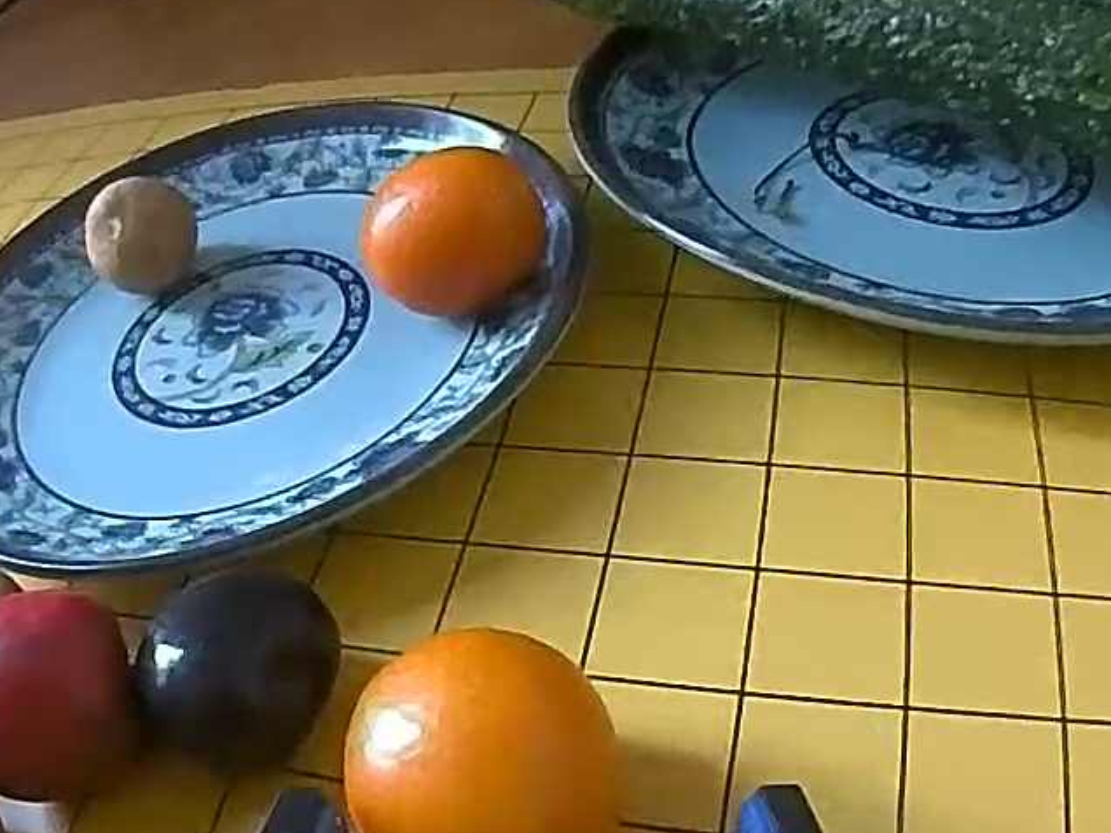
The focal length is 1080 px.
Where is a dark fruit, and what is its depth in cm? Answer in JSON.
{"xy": [240, 660], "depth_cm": 13.7}
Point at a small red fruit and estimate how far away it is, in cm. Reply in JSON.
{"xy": [35, 708], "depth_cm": 13.2}
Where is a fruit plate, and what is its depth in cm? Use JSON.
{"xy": [74, 432], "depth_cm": 20.0}
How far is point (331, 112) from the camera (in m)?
0.249
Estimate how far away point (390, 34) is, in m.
0.324
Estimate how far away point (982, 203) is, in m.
0.210
